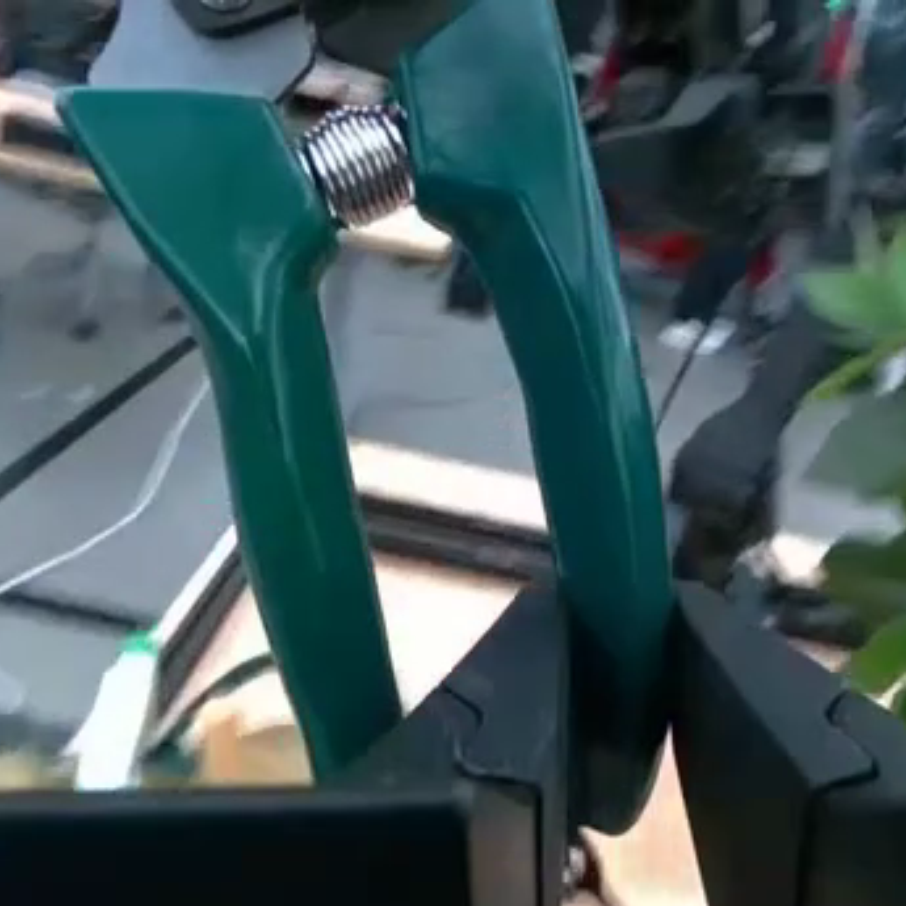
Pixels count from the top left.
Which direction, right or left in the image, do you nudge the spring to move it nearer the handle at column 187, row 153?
left

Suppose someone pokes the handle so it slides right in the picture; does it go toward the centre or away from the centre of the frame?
toward the centre

